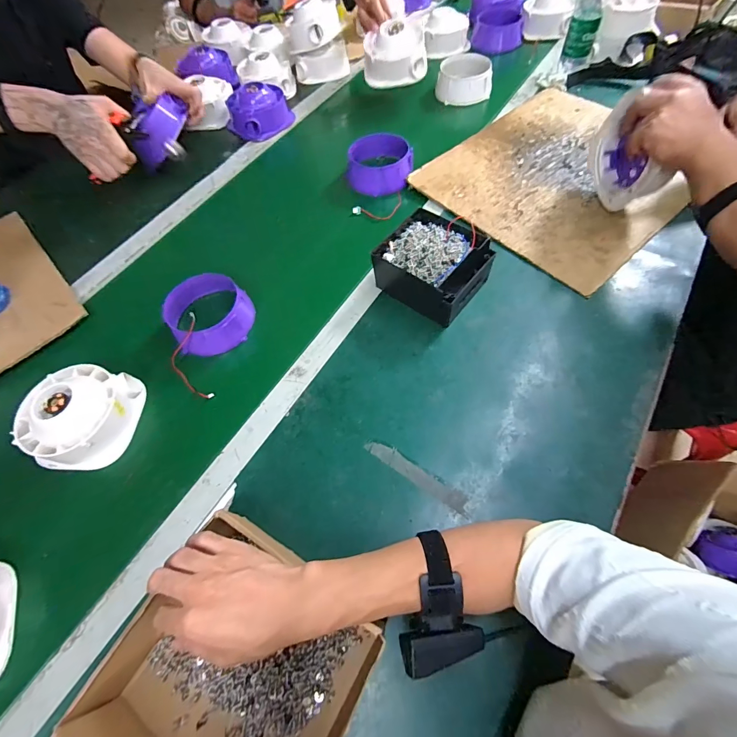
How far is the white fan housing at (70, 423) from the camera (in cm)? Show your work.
Endpoints: (14, 416), (141, 415)
Real size ≈ 16.6 cm
Apparent size = √((141 - 14)² + (416 - 415)²) = 127 px
Focal length ≈ 360 px
Distance from the camera = focal length · real size / apparent size = 360 · 16.6 / 127 = 47.1 cm
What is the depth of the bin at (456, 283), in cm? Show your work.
Endpoints: (390, 234), (475, 294)
Real size ≈ 15.5 cm
Apparent size = √((475 - 390)² + (294 - 234)²) = 104 px
Distance from the camera = focal length · real size / apparent size = 360 · 15.5 / 104 = 53.7 cm
